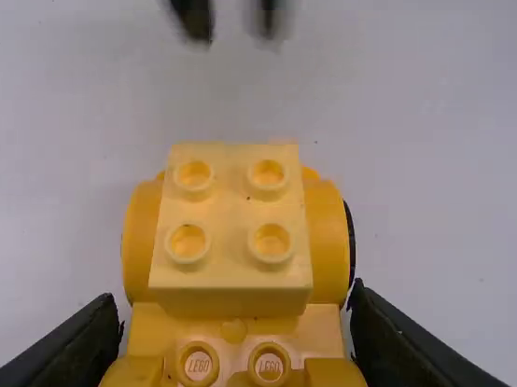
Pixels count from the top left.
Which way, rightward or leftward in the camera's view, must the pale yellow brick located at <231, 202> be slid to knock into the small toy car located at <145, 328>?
Leftward
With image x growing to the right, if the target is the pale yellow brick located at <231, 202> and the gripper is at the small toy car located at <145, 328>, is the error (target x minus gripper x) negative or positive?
Positive
